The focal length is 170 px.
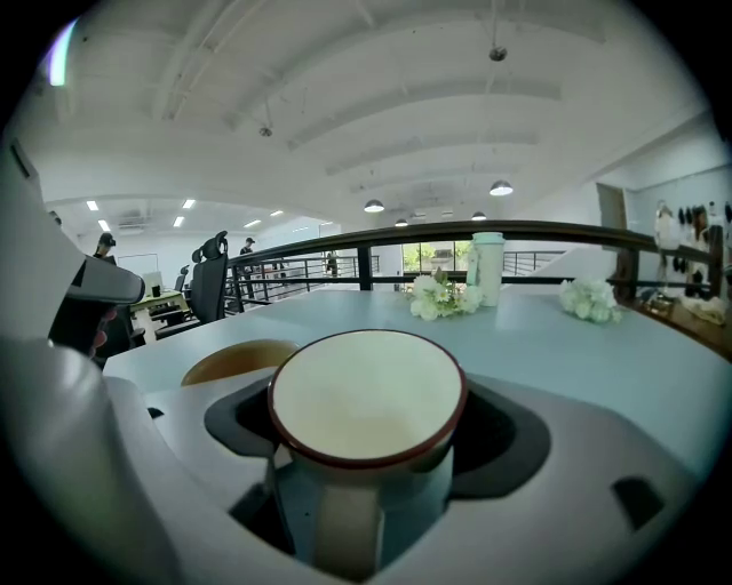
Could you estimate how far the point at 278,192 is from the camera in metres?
3.42

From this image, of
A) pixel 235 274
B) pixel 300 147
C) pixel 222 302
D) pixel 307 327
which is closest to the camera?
pixel 307 327

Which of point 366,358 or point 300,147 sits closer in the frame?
point 366,358

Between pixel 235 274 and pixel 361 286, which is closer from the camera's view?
pixel 361 286

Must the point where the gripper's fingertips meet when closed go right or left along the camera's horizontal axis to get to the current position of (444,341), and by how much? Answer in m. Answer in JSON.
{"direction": "right", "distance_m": 0.130}

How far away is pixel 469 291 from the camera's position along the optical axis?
34.4 centimetres

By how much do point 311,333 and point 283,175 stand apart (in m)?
4.43

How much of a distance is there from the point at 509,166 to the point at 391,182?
326.4 cm

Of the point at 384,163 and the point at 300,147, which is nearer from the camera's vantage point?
the point at 300,147

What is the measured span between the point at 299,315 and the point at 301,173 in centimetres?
463.5

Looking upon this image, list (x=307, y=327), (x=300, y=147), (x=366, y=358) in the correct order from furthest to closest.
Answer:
(x=300, y=147) > (x=307, y=327) > (x=366, y=358)

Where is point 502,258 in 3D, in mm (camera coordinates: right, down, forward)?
(343, -78, 372)

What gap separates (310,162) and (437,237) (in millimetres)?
4650

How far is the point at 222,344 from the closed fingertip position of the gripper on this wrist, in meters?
0.33

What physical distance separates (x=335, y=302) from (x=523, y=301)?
0.58 meters

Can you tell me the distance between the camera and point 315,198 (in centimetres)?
435.5

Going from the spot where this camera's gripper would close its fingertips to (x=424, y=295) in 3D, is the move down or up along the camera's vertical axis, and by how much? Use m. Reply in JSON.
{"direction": "up", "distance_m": 0.039}

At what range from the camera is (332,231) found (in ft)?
19.34

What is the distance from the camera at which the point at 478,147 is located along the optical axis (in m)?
2.85

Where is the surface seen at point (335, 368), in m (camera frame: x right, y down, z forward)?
(-0.017, 0.043, 0.089)

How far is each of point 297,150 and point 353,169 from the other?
5.108 feet

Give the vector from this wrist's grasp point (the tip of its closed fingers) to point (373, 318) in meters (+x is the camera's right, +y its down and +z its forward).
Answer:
(0.021, 0.013, 0.284)

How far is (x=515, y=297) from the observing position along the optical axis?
1.452 feet

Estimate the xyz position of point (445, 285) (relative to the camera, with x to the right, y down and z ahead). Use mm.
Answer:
(184, -10, 388)

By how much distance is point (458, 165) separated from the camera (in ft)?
11.74

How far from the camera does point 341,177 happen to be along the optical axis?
4.51 m

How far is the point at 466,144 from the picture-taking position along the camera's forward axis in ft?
9.37
